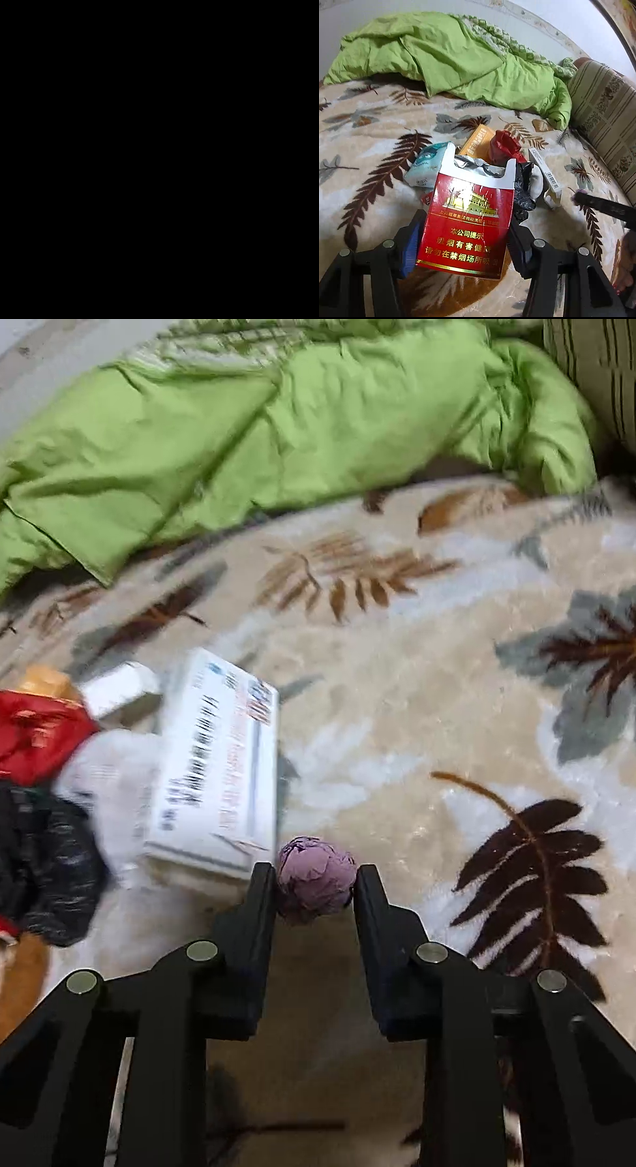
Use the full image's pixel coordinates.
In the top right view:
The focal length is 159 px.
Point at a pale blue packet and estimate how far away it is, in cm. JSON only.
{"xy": [426, 167], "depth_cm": 19.0}
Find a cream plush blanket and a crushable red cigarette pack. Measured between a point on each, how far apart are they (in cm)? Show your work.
Cream plush blanket: at (367, 144), depth ≈ 22.8 cm
Crushable red cigarette pack: at (464, 226), depth ≈ 9.1 cm
Offset in the image plane ≈ 18.2 cm
Depth offset = 22.8 - 9.1 = 13.7 cm
Total distance = √(offset in the image plane² + depth offset²) = √(18.2² + 13.7²) = 22.8 cm
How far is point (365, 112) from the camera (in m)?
0.295
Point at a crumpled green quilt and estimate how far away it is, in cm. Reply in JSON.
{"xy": [454, 64], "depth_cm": 40.9}
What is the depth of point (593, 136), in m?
0.549
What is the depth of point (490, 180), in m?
0.106
